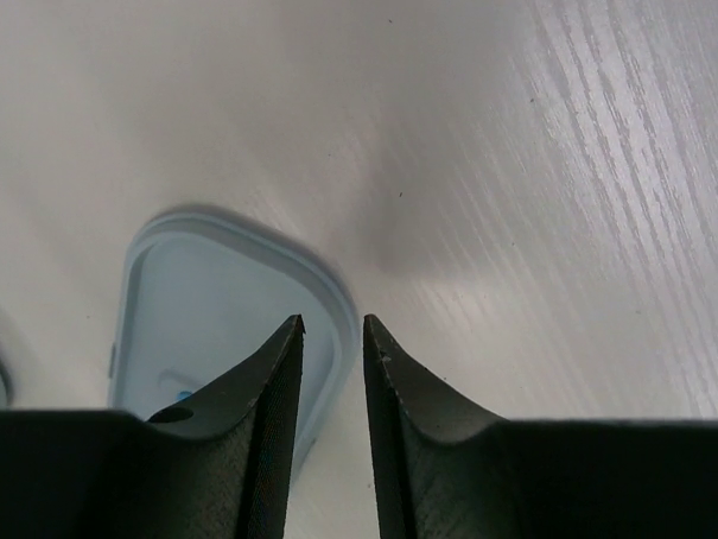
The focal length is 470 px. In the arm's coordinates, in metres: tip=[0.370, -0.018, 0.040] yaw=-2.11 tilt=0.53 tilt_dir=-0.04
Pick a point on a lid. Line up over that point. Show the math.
Lid: pixel (211, 280)
Where the gripper would land: (349, 287)
Offset right in the image ≈ -0.057 m
Offset up in the image ≈ -0.006 m
Image right, in the arm's axes = (cos(yaw), sin(yaw)) = (cos(-2.11), sin(-2.11)) = (-0.513, -0.858)
Image up, in the arm's axes = (-sin(yaw), cos(yaw)) = (0.858, -0.513)
Move = offset right × image right + offset up × image up = -0.057 × (-0.513, -0.858) + (-0.006) × (0.858, -0.513) = (0.024, 0.052) m
Target = tip + move = (0.370, -0.018) + (0.024, 0.052) = (0.394, 0.034) m
Distance to move = √(0.024² + 0.052²) = 0.057 m
Lined up to begin with (within 0.02 m)? 0.057 ≥ 0.02, so no
